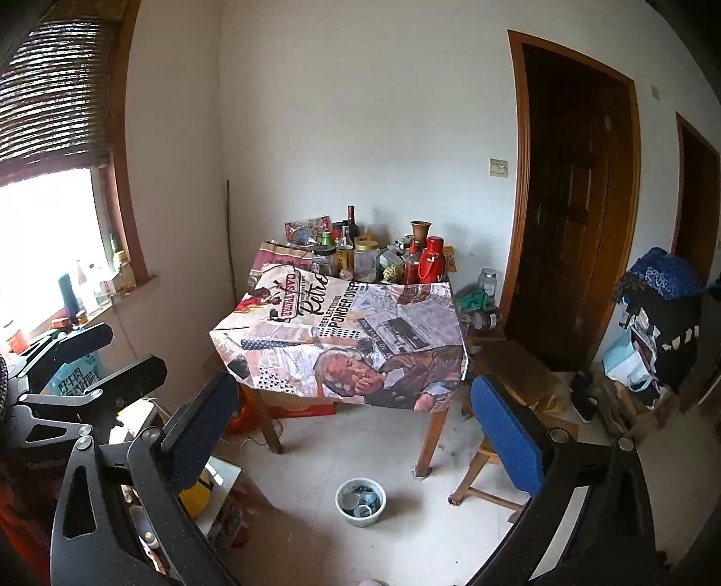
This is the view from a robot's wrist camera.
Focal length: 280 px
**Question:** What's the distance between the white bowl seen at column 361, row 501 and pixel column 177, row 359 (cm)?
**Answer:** Estimated: 102.8 cm.

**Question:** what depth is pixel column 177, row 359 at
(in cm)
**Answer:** 111.4 cm, roughly.

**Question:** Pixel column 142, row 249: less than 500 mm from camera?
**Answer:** No

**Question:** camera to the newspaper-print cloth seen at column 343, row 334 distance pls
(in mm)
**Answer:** Its depth is about 801 mm.

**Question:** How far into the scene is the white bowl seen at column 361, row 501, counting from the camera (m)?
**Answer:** 0.868 m, roughly.

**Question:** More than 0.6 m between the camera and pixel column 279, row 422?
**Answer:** Yes

